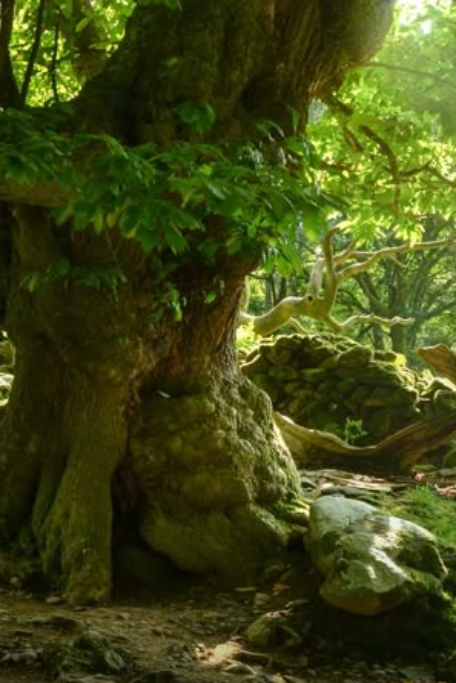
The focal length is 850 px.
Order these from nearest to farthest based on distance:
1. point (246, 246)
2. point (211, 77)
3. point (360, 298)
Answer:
point (246, 246), point (211, 77), point (360, 298)

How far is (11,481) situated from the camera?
21.4 feet

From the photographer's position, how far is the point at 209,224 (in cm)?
610

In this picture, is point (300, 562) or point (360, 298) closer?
point (300, 562)

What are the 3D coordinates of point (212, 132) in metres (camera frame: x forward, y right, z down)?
(6.02, -0.11, -1.47)

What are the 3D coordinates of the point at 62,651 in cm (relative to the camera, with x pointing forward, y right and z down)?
(451, -89, 166)

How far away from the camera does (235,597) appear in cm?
610

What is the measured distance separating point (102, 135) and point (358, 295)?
27770 mm

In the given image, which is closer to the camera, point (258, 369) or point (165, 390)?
point (165, 390)

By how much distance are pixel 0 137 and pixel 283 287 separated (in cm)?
2483

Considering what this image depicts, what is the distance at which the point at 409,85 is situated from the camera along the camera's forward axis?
8226mm

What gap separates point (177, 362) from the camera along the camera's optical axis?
678 cm

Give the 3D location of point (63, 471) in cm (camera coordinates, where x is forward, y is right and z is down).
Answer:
(644, -125, 99)

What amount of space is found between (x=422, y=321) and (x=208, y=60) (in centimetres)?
2374

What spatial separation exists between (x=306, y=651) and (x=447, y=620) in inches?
37.1

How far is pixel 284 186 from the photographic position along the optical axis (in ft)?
12.3

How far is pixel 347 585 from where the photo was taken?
18.1 ft

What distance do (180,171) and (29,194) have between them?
1376mm

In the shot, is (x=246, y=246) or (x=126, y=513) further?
(x=126, y=513)

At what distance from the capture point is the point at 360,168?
10357 mm

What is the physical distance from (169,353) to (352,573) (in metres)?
2.23

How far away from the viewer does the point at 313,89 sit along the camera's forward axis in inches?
263

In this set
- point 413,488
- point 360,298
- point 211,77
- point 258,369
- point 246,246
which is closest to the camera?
point 246,246
